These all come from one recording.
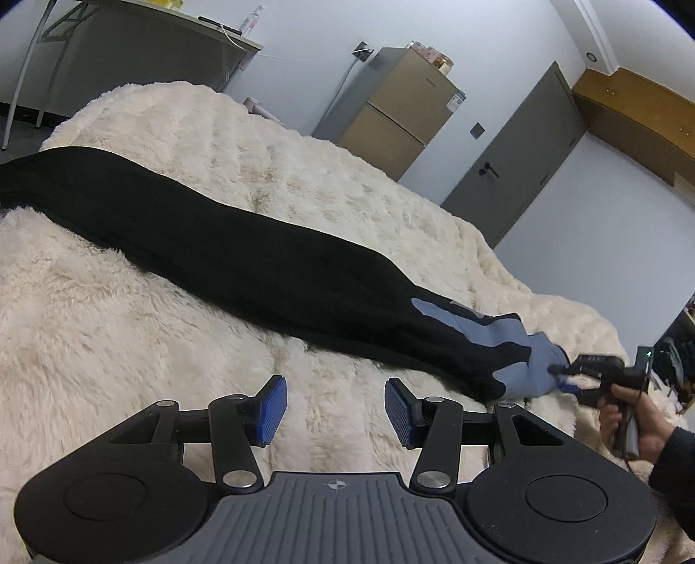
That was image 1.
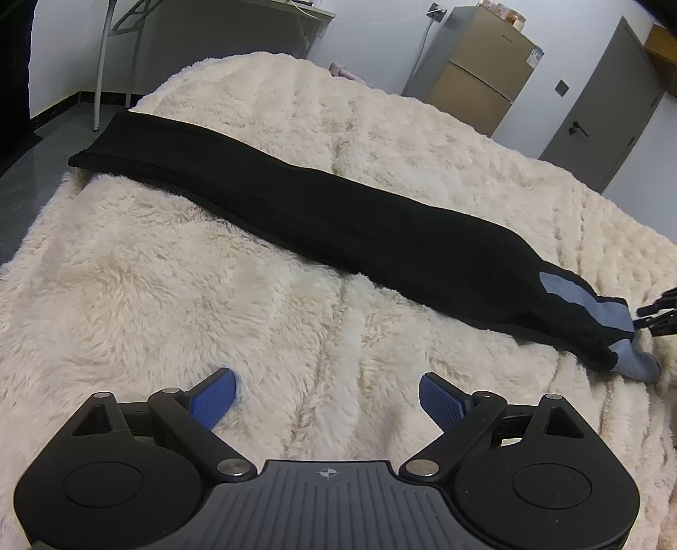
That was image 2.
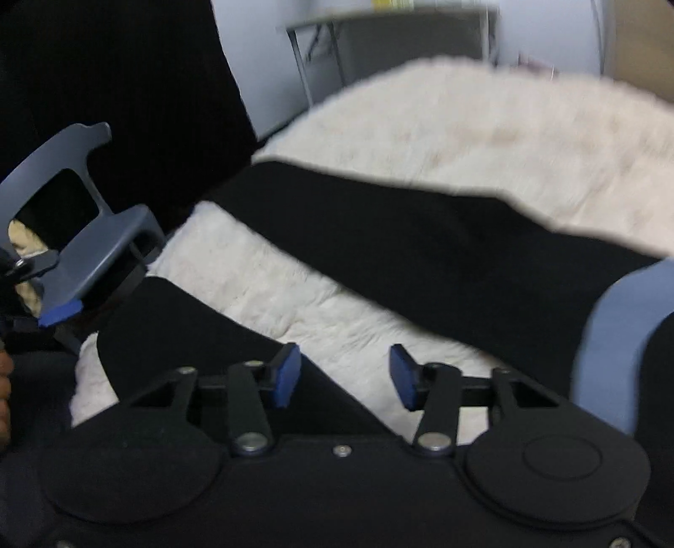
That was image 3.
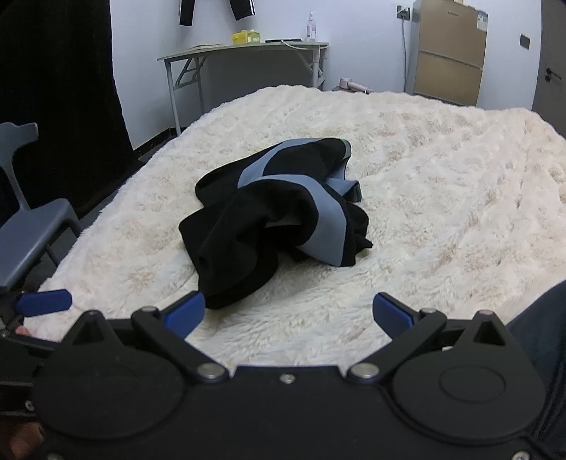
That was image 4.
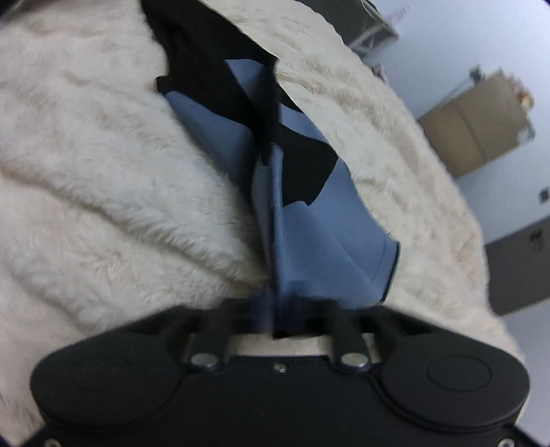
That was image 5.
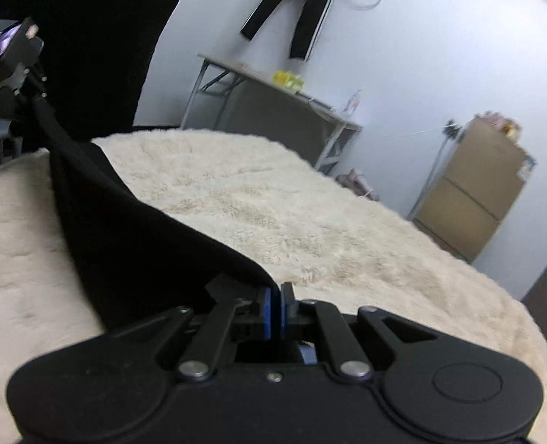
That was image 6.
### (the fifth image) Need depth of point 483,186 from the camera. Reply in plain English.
Looking through the camera, point 483,186 is about 1.265 m away.

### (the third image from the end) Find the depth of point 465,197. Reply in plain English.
As far as I can tell, point 465,197 is 0.362 m from the camera.

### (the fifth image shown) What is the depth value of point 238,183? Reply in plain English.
The range from the camera to point 238,183 is 0.217 m.

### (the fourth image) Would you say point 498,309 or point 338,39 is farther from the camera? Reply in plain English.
Given point 498,309 and point 338,39, the farther one from the lens is point 338,39.

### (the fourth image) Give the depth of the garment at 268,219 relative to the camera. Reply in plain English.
The garment at 268,219 has a depth from the camera of 0.219 m.

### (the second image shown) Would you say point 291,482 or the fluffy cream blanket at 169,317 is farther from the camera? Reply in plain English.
Out of point 291,482 and the fluffy cream blanket at 169,317, the one further from the camera is the fluffy cream blanket at 169,317.

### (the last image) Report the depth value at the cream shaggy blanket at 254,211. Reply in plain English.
The distance from the camera to the cream shaggy blanket at 254,211 is 0.457 m.

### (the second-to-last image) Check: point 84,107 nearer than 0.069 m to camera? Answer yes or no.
no

